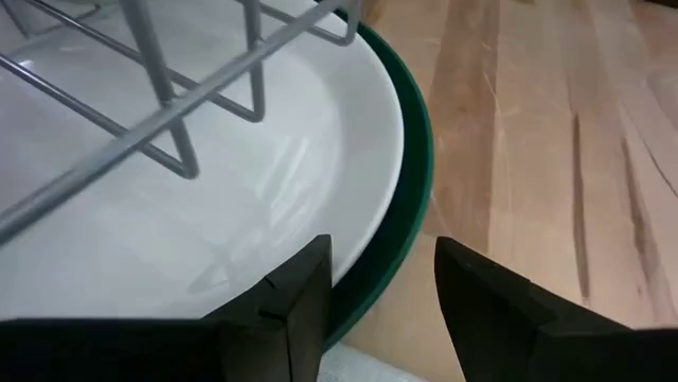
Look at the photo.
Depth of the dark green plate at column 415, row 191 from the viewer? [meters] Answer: 0.135 m.
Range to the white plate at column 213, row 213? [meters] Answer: 0.151 m.
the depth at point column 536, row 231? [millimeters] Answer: 172 mm.
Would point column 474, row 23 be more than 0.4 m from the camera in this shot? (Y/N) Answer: N.
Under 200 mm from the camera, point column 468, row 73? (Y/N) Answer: N.
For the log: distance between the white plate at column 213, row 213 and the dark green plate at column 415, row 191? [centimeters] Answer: 8.8 cm.
